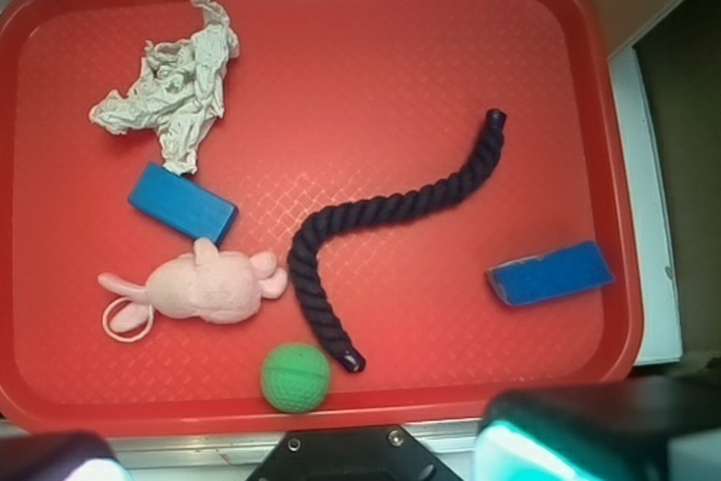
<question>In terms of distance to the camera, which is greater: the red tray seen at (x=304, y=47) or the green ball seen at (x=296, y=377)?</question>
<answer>The red tray lies farther out.</answer>
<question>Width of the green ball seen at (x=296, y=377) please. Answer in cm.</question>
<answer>3.7 centimeters, roughly.</answer>
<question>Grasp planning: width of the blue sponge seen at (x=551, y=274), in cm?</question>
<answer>About 2.6 centimeters across.</answer>
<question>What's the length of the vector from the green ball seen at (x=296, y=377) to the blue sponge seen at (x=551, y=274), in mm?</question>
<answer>About 158 millimeters, straight-line.</answer>
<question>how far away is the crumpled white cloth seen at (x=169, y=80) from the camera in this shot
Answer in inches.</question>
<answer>It's about 10.7 inches away.</answer>
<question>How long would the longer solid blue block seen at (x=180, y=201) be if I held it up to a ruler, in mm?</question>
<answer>I'd guess 61 millimeters.</answer>
